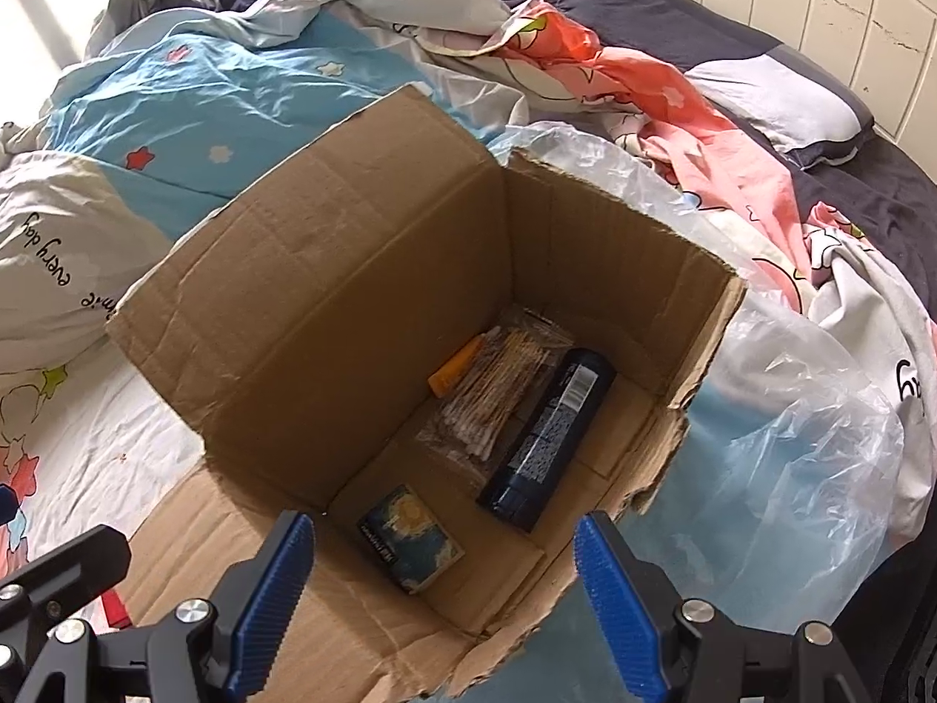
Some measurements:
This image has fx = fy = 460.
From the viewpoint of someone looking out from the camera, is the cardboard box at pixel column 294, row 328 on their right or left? left
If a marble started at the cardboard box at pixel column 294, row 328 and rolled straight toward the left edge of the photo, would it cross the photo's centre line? no
